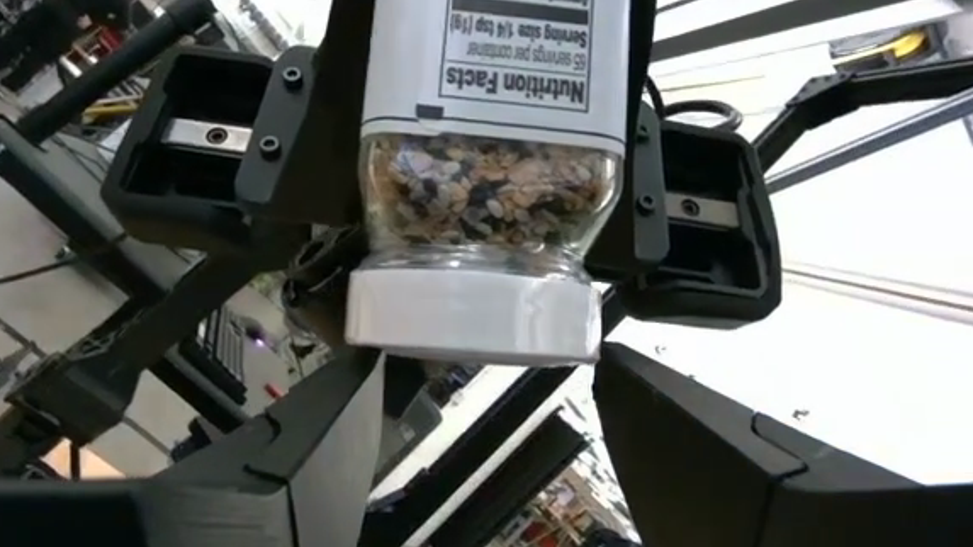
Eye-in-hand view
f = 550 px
Q: How far above or below the gripper's pointing line does the jar @ [479, 143] sit in the in-hand camera in cm? Just the number. Count up as positive.
A: 4
Q: In this picture, how far from the camera is the jar @ [479, 143] in cm? Just the number.
A: 9
